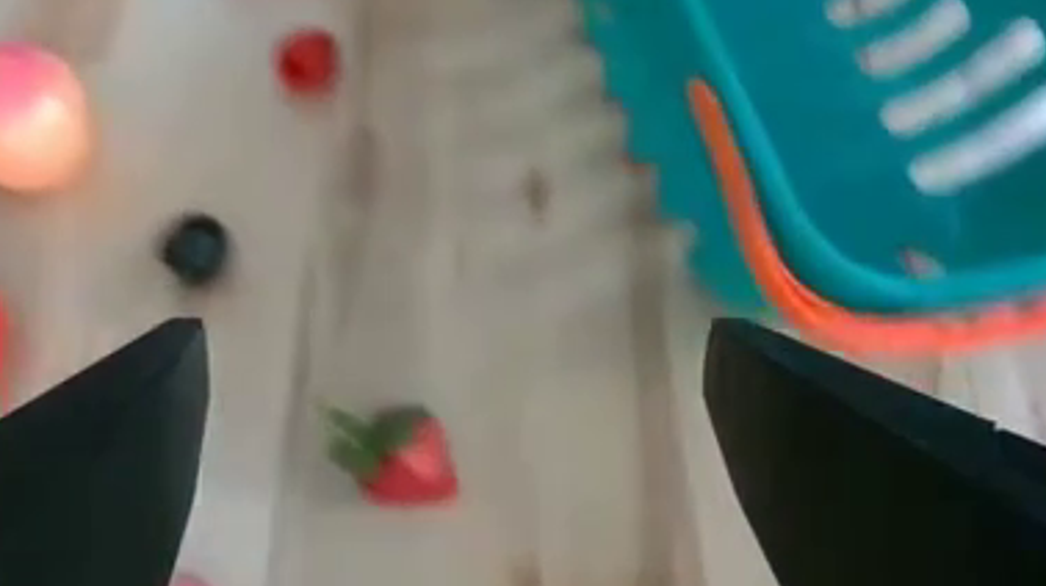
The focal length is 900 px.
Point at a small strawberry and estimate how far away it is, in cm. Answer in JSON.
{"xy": [391, 451], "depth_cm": 27.1}
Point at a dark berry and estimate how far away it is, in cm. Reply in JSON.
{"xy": [195, 247], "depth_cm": 30.7}
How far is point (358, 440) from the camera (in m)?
0.292
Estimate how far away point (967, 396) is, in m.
0.326
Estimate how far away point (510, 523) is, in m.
0.297
